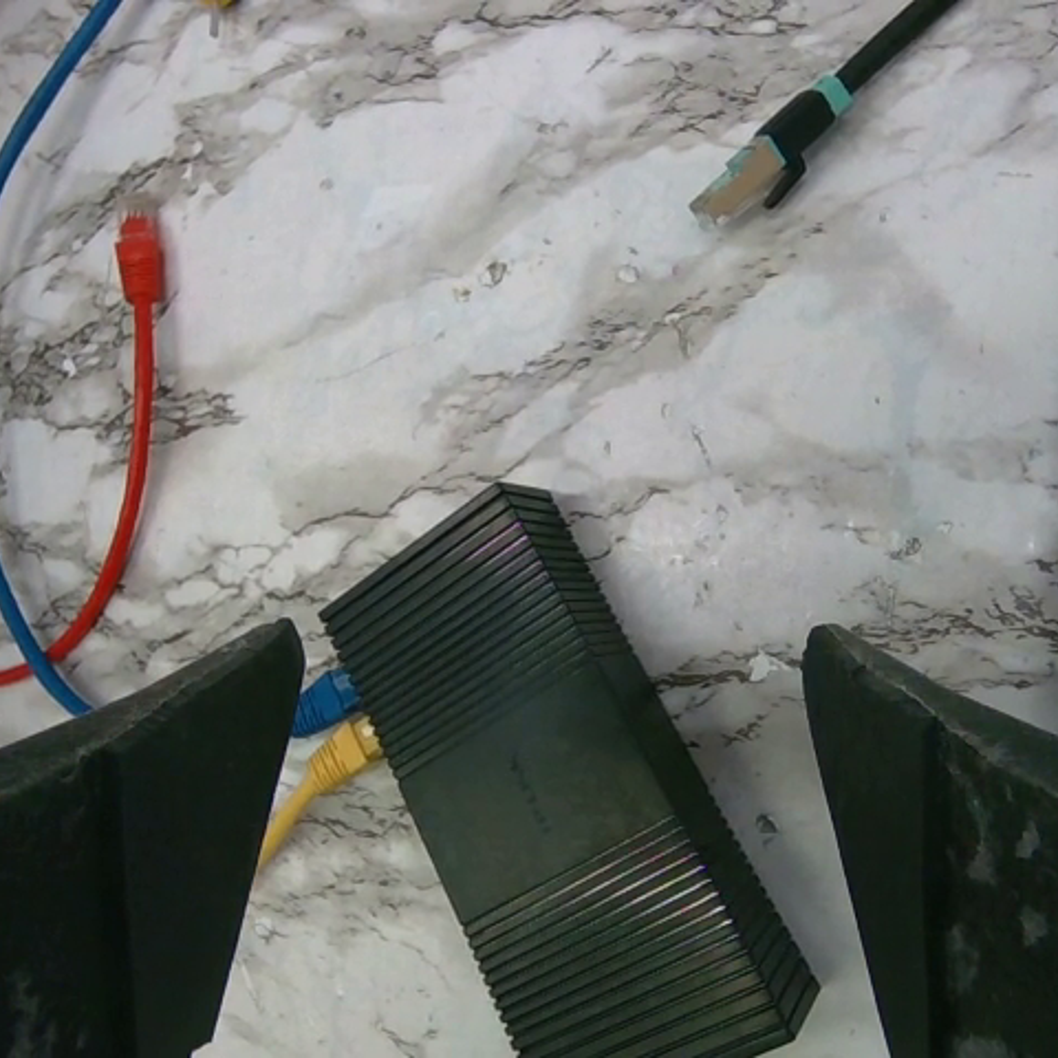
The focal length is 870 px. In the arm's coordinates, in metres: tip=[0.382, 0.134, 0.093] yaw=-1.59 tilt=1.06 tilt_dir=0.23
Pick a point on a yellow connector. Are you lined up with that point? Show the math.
Yellow connector: at (351, 748)
Where the gripper would land, going straight down: (686, 649)
Gap right in the image ≈ -0.092 m
Gap up in the image ≈ -0.026 m
Image right, in the arm's axes = (cos(yaw), sin(yaw)) = (cos(-1.59), sin(-1.59)) = (-0.019, -1.000)
Image up, in the arm's axes = (-sin(yaw), cos(yaw)) = (1.000, -0.019)
Move = gap right * image right + gap up * image up = -0.092 * (-0.019, -1.000) + (-0.026) * (1.000, -0.019) = (-0.024, 0.092) m
Target = tip + move = (0.382, 0.134) + (-0.024, 0.092) = (0.358, 0.226) m
Distance to move = sqrt((-0.024)^2 + 0.092^2) = 0.095 m
Lined up (within 0.02 m)? 0.095 >= 0.02, so no
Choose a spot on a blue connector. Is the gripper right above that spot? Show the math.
Blue connector: at (333, 695)
Where the gripper would land, going straight down: (686, 649)
Gap right in the image ≈ -0.098 m
Gap up in the image ≈ -0.012 m
Image right, in the arm's axes = (cos(yaw), sin(yaw)) = (cos(-1.59), sin(-1.59)) = (-0.019, -1.000)
Image up, in the arm's axes = (-sin(yaw), cos(yaw)) = (1.000, -0.019)
Move = gap right * image right + gap up * image up = -0.098 * (-0.019, -1.000) + (-0.012) * (1.000, -0.019) = (-0.010, 0.098) m
Target = tip + move = (0.382, 0.134) + (-0.010, 0.098) = (0.372, 0.232) m
Distance to move = sqrt((-0.010)^2 + 0.098^2) = 0.099 m
Lined up (within 0.02 m)? 0.099 >= 0.02, so no
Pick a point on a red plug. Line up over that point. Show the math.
Red plug: at (137, 247)
Where the gripper would land, going straight down: (686, 649)
Gap right in the image ≈ -0.189 m
Gap up in the image ≈ 0.140 m
Image right, in the arm's axes = (cos(yaw), sin(yaw)) = (cos(-1.59), sin(-1.59)) = (-0.019, -1.000)
Image up, in the arm's axes = (-sin(yaw), cos(yaw)) = (1.000, -0.019)
Move = gap right * image right + gap up * image up = -0.189 * (-0.019, -1.000) + 0.140 * (1.000, -0.019) = (0.144, 0.186) m
Target = tip + move = (0.382, 0.134) + (0.144, 0.186) = (0.526, 0.320) m
Distance to move = sqrt(0.144^2 + 0.186^2) = 0.235 m
Lined up before the move (within 0.02 m)? 0.235 >= 0.02, so no
